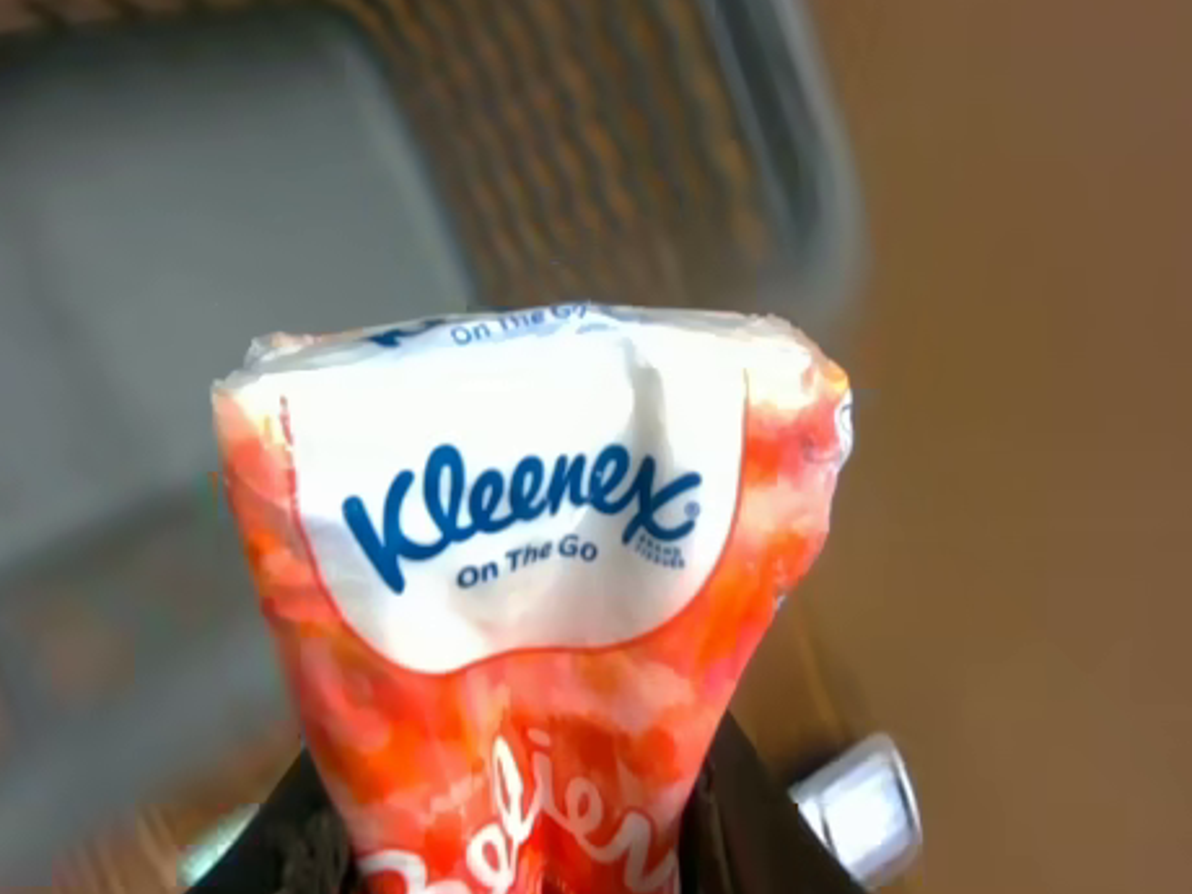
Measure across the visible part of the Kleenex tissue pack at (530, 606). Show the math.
Actual size ≈ 4.3 cm
Endpoints: (263, 606), (776, 606)
Size in pixels = 776 − 263 = 513 px
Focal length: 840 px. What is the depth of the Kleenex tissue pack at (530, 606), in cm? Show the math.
Distance from the camera = focal length × actual size / size in pixels = 840 × 4.3 / 513 = 7.0 cm
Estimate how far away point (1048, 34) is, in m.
0.47
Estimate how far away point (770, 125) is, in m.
0.38
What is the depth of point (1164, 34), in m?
0.43
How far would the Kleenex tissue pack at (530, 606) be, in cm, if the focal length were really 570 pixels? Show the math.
Distance from the camera = focal length × actual size / size in pixels = 570 × 4.3 / 513 = 4.8 cm
